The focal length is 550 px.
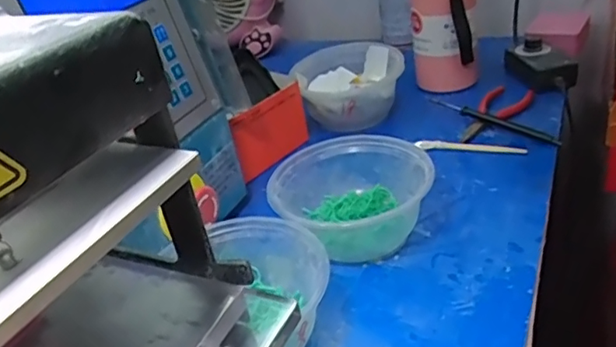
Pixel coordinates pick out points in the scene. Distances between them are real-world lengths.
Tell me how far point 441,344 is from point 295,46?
694 millimetres

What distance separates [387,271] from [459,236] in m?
0.070

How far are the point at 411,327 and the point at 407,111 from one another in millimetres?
331

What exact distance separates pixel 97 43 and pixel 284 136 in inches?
17.74

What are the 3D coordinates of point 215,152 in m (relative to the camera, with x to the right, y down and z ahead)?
(-0.083, -0.019, 0.495)

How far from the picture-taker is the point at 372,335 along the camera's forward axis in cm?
38.4

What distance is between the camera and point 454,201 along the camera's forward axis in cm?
49.9

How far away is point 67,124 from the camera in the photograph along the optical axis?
0.498ft

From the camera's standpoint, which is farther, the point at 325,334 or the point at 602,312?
the point at 602,312

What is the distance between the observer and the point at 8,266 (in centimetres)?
14.8

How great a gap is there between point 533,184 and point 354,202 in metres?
0.179

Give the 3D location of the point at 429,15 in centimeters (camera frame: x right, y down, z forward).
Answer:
(14.1, -18.4, 63.5)

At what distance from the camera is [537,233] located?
1.455 ft

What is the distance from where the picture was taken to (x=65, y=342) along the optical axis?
0.698 feet

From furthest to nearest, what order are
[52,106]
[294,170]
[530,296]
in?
[294,170] > [530,296] > [52,106]

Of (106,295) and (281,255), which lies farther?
(281,255)

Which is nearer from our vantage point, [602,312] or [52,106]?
[52,106]

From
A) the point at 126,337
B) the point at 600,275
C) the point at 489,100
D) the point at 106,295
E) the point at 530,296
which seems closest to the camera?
the point at 126,337

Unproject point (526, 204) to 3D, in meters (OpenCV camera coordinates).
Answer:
(0.195, 0.027, 0.488)

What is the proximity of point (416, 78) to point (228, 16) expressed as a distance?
356 millimetres

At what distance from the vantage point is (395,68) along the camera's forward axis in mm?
655

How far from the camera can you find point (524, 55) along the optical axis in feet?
2.204

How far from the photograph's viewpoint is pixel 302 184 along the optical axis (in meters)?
0.499
